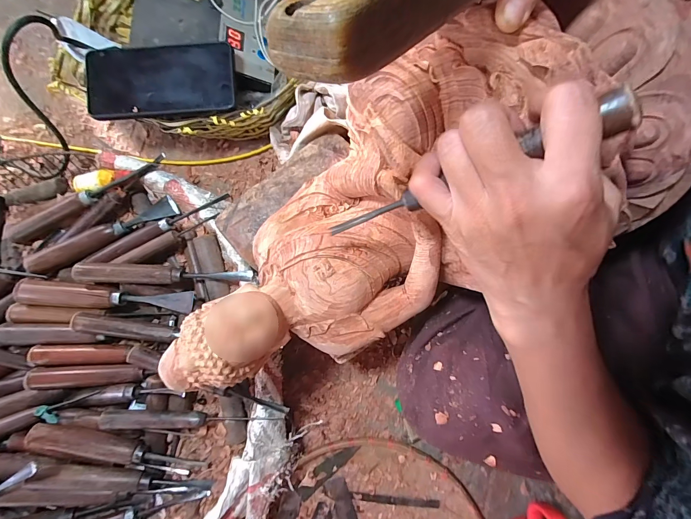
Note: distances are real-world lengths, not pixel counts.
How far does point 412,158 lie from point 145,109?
30.5cm

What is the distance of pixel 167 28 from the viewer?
0.39 metres

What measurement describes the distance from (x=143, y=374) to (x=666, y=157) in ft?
1.57

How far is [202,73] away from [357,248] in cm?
27.4

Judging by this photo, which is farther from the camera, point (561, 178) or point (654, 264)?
point (654, 264)

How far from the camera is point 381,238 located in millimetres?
280

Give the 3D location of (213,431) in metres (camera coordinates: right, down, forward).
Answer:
(-0.139, 0.182, 0.351)

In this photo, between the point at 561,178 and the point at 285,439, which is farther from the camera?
the point at 285,439

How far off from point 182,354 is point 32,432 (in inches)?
8.92

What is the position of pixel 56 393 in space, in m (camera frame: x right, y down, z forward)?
(-0.302, 0.140, 0.347)

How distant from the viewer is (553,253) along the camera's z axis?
0.16 m

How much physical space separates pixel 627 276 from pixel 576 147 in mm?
271

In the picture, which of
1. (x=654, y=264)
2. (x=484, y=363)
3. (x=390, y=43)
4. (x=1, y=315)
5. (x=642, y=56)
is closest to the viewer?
(x=390, y=43)

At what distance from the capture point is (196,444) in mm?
352

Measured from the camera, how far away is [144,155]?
1.480 feet

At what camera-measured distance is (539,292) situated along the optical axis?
0.578 feet

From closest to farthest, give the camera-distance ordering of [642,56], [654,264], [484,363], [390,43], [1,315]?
[390,43]
[642,56]
[484,363]
[654,264]
[1,315]

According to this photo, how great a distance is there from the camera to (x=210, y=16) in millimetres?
383

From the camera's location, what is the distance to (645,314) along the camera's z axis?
0.30 metres

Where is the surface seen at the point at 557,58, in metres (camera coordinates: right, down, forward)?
(0.114, -0.108, 0.179)

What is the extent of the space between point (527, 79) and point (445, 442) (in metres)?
0.30

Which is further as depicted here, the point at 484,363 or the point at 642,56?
the point at 484,363

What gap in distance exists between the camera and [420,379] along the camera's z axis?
307mm
